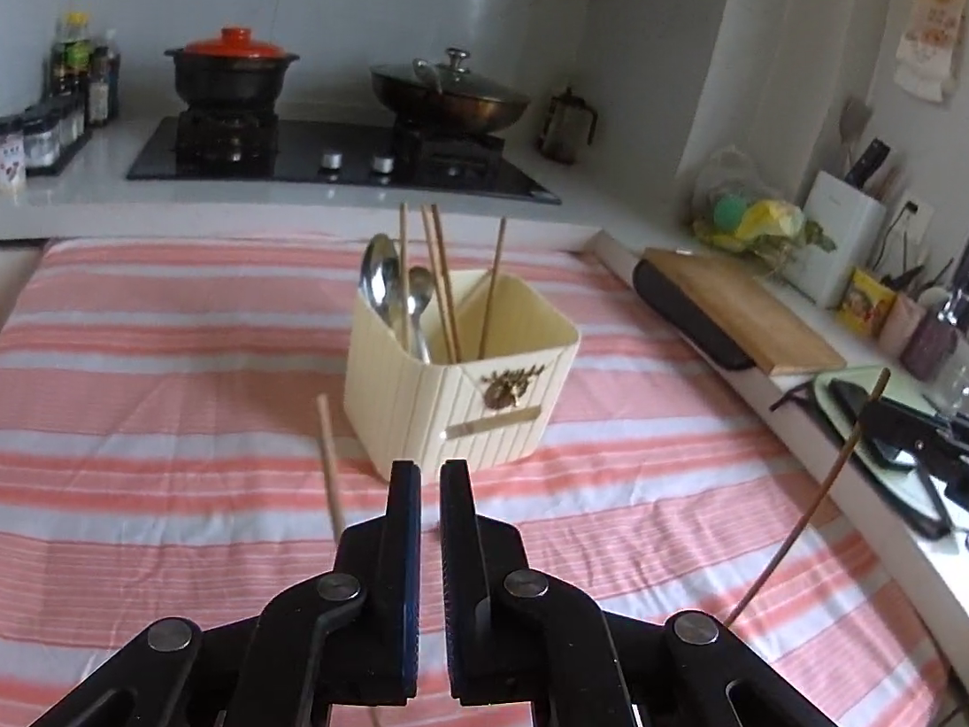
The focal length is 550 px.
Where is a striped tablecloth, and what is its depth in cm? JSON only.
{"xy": [146, 425], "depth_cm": 41.7}
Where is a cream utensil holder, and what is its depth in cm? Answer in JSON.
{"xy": [460, 385], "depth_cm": 38.3}
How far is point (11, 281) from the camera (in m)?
0.65
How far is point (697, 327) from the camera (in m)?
0.70
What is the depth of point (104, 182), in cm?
70.3
